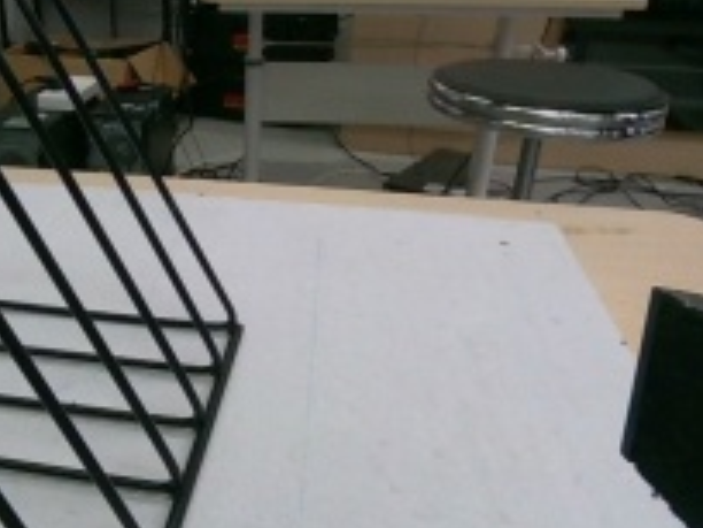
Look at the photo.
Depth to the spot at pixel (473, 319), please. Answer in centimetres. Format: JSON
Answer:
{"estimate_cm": 33.1}
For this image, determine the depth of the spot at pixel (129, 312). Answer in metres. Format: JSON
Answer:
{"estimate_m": 0.307}
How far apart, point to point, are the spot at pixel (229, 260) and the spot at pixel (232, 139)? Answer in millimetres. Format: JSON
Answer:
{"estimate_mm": 2424}
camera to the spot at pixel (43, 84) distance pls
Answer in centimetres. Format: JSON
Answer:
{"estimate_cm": 173.3}
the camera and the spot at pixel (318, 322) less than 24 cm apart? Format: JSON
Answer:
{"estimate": false}
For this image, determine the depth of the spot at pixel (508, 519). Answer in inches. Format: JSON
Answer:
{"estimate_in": 8.8}
